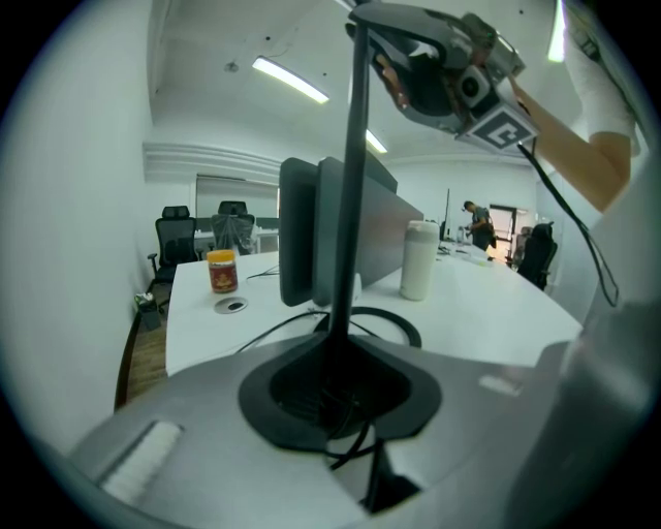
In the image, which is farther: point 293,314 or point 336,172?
point 293,314

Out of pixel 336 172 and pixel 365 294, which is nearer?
pixel 336 172

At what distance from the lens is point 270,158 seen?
8.397 feet

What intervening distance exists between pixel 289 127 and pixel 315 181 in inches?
173.74

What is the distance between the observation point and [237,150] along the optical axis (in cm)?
207.6

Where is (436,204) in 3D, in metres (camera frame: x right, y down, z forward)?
(3.117, -1.655, 3.988)

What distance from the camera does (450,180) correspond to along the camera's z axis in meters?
3.602

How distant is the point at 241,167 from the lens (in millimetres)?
2692

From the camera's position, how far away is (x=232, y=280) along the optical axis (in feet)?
1.161

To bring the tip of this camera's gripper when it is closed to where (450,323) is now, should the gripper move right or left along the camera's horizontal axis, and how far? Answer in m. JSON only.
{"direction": "right", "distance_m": 0.225}

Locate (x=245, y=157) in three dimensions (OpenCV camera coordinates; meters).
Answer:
(-1.559, -1.855, 2.325)

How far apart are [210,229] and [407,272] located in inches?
128.09

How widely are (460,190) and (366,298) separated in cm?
519.3

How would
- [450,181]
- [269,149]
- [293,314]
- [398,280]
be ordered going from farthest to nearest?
[450,181]
[269,149]
[398,280]
[293,314]

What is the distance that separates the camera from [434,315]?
28.2 centimetres

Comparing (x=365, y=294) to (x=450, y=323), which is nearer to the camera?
(x=450, y=323)

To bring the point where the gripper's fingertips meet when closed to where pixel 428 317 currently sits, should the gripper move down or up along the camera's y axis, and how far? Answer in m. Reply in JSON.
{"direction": "down", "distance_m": 0.064}

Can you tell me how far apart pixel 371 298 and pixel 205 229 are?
3200 mm

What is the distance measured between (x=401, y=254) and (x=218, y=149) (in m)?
3.002

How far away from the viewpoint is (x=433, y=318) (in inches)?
10.66

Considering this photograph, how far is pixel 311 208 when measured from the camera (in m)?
0.265

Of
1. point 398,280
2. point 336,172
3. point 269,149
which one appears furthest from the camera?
point 269,149

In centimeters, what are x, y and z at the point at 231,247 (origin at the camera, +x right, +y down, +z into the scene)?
(-128.9, -15.9, 182.5)

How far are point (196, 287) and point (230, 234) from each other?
1.718 metres

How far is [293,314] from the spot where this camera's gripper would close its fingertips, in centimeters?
19.9

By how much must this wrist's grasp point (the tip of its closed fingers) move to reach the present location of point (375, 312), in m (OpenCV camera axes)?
(0.078, 0.051, 0.181)

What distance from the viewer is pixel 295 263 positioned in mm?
261
